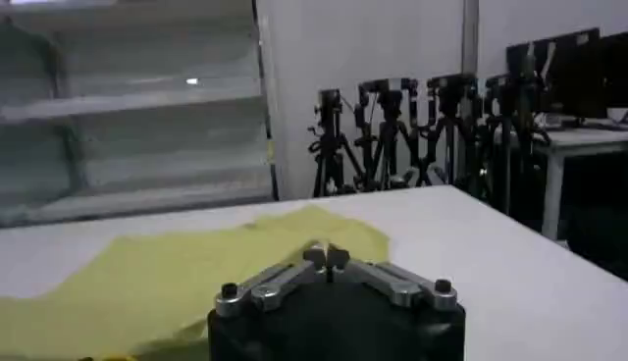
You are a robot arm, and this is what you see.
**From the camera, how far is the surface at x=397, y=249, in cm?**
around 52.3 centimeters

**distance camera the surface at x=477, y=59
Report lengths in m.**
around 1.767 meters

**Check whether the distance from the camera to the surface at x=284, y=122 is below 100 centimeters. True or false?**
false

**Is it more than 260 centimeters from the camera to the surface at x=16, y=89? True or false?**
false

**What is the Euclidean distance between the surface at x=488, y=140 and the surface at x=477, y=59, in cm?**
around 61.5 centimeters

